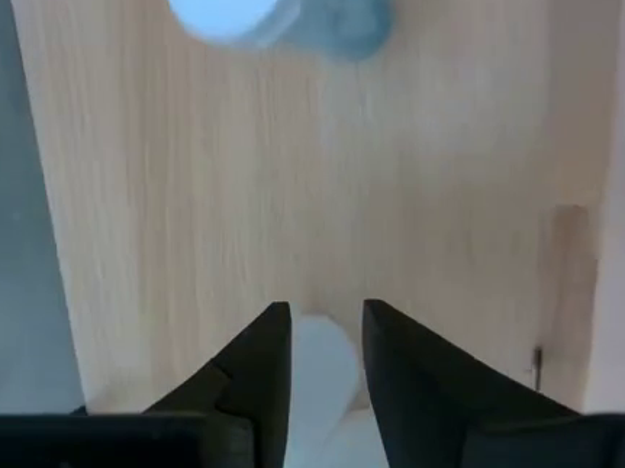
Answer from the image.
> Is it more than 100 centimetres from the camera to pixel column 25, row 355? True or false?
true
> What's the depth of the white bottle at column 324, row 365 in this frame?
Around 15.4 centimetres.
> Along the viewing direction, how far away is pixel column 87, row 60?
About 17.1 centimetres.
> What is the depth value of the pale blue-capped bottle at column 247, row 2?
The depth is 7.4 centimetres.
